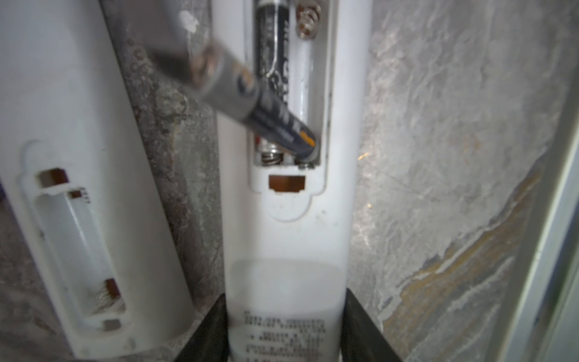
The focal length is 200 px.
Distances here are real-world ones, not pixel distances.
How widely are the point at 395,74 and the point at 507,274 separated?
0.096 meters

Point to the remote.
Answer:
(288, 238)

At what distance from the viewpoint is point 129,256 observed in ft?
0.245

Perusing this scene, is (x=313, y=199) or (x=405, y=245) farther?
(x=405, y=245)

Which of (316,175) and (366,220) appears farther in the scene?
(366,220)

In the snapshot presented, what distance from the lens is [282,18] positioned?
0.060 metres

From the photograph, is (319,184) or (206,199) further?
(206,199)

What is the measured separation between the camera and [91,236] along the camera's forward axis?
0.077 metres

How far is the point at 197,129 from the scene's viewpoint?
0.273 feet

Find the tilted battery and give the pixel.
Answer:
(260, 106)

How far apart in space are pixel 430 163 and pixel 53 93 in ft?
0.441

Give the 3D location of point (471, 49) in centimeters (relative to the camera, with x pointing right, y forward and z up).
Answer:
(6.8, 7.3, 4.6)

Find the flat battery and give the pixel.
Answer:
(266, 38)

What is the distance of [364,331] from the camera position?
0.069m

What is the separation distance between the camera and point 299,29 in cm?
6.3

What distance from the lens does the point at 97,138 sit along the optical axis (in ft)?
0.220

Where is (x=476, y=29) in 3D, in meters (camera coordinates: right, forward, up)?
(0.068, 0.072, 0.052)

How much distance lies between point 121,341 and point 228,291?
0.044 m

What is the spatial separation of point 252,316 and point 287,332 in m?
0.014

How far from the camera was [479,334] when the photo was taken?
0.096 meters
